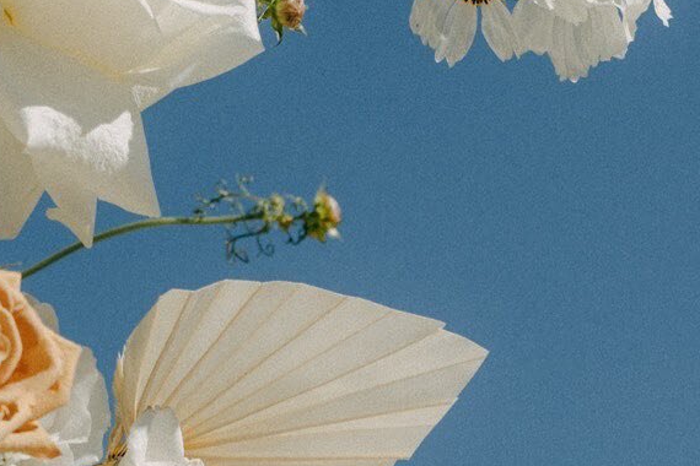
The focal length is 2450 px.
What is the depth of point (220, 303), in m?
0.775
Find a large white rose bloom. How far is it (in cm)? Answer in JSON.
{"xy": [50, 4], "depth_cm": 70.1}
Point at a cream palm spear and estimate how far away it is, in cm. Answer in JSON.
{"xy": [291, 393], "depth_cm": 79.2}
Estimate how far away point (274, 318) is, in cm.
77.8
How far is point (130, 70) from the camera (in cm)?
71.6
